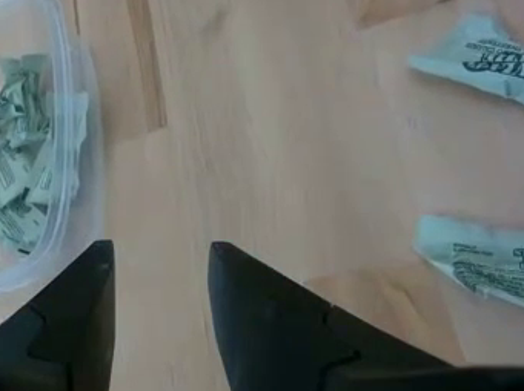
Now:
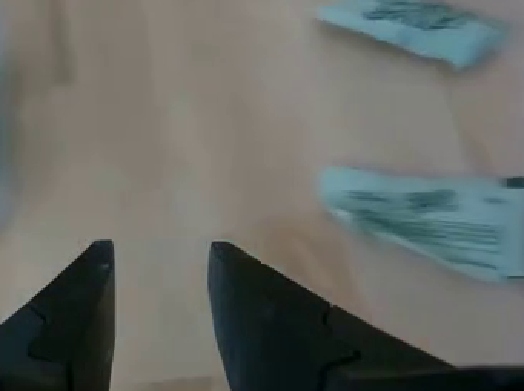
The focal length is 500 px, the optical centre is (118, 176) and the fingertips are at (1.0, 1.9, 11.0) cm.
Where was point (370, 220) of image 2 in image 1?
[474, 273]
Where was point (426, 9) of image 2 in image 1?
out of view
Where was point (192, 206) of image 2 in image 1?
[286, 253]
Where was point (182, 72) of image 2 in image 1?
[275, 121]
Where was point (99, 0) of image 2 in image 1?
[190, 50]
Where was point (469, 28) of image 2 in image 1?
out of view
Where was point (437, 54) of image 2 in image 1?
out of view
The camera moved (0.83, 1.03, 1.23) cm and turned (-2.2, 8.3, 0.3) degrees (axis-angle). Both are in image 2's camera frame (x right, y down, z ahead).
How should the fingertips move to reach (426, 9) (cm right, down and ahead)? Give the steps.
In image 1: out of view, so can't triangulate
Depth: about 16.0 cm
Right of the camera: about 10.0 cm
Down from the camera: about -5.4 cm
From the fingertips = (right, down, depth) - fingertips = (10.0, -5.4, 16.0) - (1.0, 1.9, 11.0) = (9.0, -7.3, 5.0) cm
Would closing now pinch that exact spot? no
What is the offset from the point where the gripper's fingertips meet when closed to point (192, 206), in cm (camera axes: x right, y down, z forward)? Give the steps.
In image 1: (286, 253)
Lens distortion: small
Corrected for the turn = (286, 253) rotated by (2.2, -8.3, -0.3) degrees = (208, 230)
Disparity in y = 230 - 206 = 24 px
Pixels from centre = 230 - 176 = 54 px
Depth = (focal length * move down - pixels from centre * move ahead) / disparity = (500 * 1.03 - 54 * 1.23) / 24 = (515 - 66.42) / 24 = 448.58 / 24 = 18.7 cm
Right of the camera = (x - centre x) * depth / focal length = (192 - 118) * 18.7 / 500 = 2.8 cm
Down from the camera = (y - centre y) * depth / focal length = (206 - 176) * 18.7 / 500 = 1.1 cm
From the fingertips = (right, down, depth) - fingertips = (2.8, 1.1, 18.7) - (1.0, 1.9, 11.0) = (1.8, -0.8, 7.7) cm
Would closing now pinch that exact spot? no
